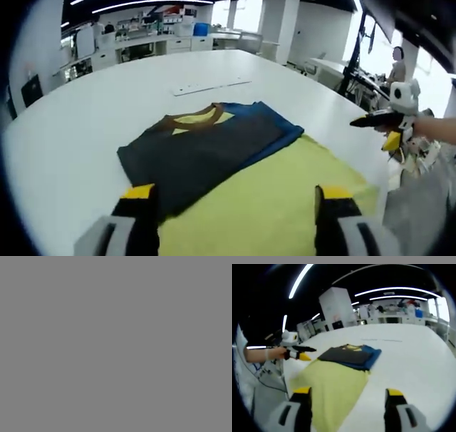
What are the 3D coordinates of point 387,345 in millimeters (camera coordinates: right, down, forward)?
(223, -51, 358)

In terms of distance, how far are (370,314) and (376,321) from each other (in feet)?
1.178

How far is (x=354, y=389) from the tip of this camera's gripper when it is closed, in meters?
0.083

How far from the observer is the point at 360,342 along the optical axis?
49.2 centimetres

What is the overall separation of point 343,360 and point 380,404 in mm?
247

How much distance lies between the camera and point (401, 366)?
20.7 centimetres

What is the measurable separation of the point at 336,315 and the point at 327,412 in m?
3.081

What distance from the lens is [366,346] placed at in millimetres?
398

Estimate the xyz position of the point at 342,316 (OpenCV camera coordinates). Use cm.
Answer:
(-21.0, -149.8, 264.0)

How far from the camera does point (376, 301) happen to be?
4598 millimetres

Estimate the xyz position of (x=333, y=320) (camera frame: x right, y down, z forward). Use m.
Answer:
(-0.601, -1.481, 2.861)

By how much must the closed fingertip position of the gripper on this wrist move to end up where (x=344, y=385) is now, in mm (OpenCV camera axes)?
(-19, 42, 94)

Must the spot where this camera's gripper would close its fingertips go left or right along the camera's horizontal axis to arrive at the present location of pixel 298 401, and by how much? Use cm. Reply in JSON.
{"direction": "left", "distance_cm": 6.7}

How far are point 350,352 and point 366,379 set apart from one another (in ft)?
0.683

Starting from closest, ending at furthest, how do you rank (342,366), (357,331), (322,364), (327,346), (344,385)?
(344,385) < (342,366) < (322,364) < (327,346) < (357,331)

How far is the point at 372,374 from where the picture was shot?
0.229 metres

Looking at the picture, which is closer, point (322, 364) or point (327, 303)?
point (322, 364)

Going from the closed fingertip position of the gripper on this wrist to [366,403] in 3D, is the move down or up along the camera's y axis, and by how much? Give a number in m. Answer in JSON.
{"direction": "down", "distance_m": 0.065}

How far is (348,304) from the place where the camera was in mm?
2778

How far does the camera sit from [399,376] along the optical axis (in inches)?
7.09

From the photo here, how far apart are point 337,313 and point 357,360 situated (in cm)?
287.5

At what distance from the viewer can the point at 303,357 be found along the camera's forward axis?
25.4 cm

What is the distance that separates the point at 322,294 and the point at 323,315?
1.097m

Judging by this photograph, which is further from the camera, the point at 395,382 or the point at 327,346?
the point at 327,346

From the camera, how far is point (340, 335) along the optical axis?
842mm

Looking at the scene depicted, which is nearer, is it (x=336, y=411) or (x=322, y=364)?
(x=336, y=411)

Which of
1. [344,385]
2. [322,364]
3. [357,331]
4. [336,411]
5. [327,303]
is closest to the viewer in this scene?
[336,411]
